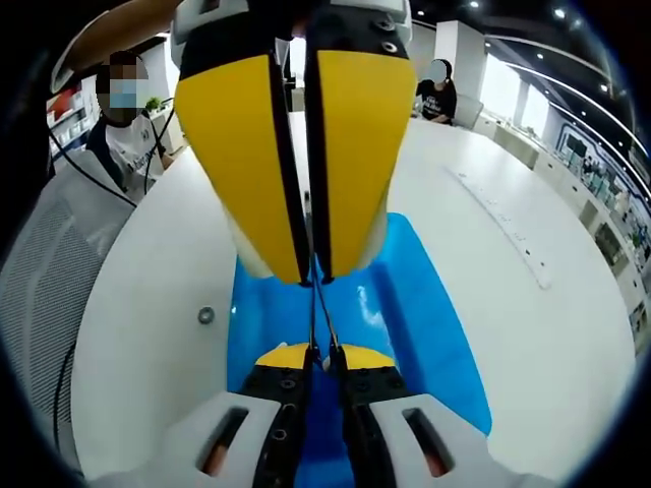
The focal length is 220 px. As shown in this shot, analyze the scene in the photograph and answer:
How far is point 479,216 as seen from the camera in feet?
0.837

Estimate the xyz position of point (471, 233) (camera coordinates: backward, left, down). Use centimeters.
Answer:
(-22.7, -18.1, -1.9)

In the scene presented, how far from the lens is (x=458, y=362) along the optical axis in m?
0.090

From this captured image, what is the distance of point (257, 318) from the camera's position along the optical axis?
0.150m

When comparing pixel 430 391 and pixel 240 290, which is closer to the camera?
pixel 430 391

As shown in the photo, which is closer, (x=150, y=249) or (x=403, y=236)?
(x=403, y=236)

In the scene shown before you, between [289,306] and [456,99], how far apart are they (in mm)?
2261

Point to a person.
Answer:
(132, 143)

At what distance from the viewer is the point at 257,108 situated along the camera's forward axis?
0.030 meters

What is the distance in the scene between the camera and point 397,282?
6.39 inches

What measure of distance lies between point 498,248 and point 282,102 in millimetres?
291

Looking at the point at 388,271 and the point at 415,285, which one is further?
the point at 388,271

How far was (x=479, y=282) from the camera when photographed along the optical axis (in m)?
0.178

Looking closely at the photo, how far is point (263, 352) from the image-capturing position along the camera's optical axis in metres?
0.133

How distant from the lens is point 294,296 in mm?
164

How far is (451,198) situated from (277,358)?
0.310m

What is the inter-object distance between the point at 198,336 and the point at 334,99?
0.570 feet

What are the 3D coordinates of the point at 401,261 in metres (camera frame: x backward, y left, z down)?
(-0.157, -0.056, 0.010)
